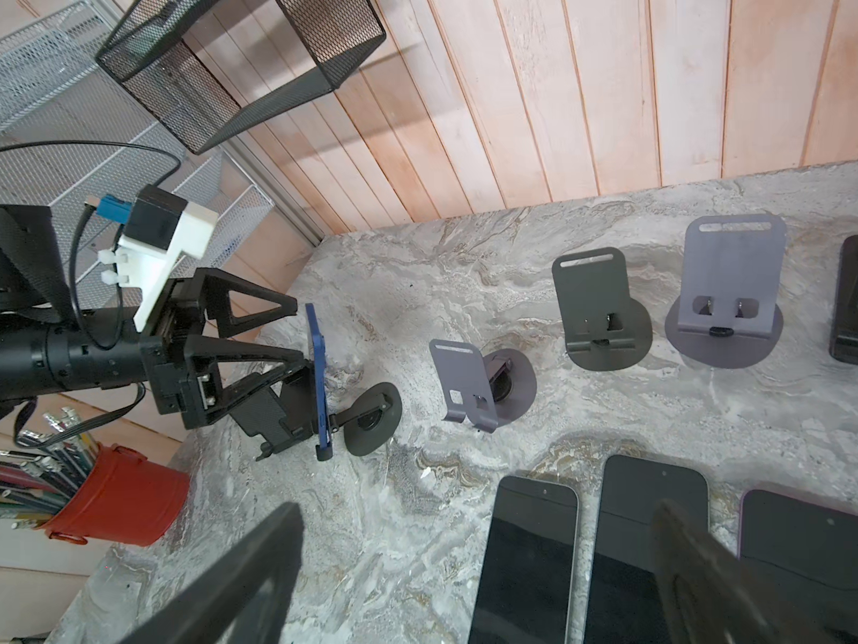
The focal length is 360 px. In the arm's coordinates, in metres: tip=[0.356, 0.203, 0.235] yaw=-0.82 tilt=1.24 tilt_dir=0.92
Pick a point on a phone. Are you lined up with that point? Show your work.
Phone: at (519, 611)
Where the gripper would land if it went straight down: (622, 612)
Error right in the picture ~ -0.073 m
Error up in the picture ~ 0.002 m
Picture right, in the arm's axes = (cos(yaw), sin(yaw)) = (cos(-0.82), sin(-0.82)) = (0.682, -0.731)
Picture up, in the arm's axes = (-sin(yaw), cos(yaw)) = (0.731, 0.682)
Move = error right * picture right + error up * picture up = -0.073 * (0.682, -0.731) + 0.002 * (0.731, 0.682) = (-0.048, 0.055) m
Goal = tip + move = (0.356, 0.203) + (-0.048, 0.055) = (0.308, 0.258) m
Distance to move = sqrt((-0.048)**2 + 0.055**2) = 0.073 m
Lined up (within 0.02 m)? 0.073 >= 0.02, so no
